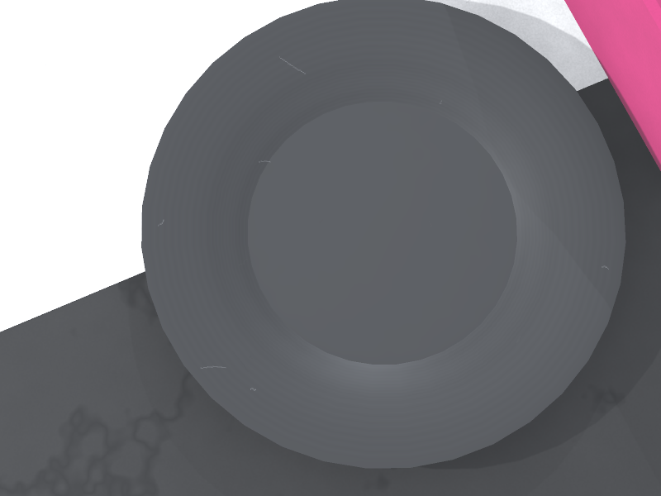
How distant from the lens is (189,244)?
57.3 cm

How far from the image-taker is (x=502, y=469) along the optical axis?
0.568m

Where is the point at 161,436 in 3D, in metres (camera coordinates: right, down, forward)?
(-0.063, 0.070, 0.570)

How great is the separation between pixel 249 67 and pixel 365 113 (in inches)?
1.90

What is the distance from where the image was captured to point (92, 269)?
0.582 metres

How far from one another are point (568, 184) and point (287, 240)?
10.9 cm

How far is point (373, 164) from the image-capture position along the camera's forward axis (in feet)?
1.927

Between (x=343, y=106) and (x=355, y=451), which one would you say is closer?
(x=355, y=451)

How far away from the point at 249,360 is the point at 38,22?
6.31 inches

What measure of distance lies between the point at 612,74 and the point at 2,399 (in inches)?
10.39

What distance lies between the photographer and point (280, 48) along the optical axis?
587 mm

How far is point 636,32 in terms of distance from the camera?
54.7 centimetres

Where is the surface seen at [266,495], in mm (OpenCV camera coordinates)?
(-24, 92, 565)

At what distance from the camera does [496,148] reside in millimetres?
587

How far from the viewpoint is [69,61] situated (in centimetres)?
60.0
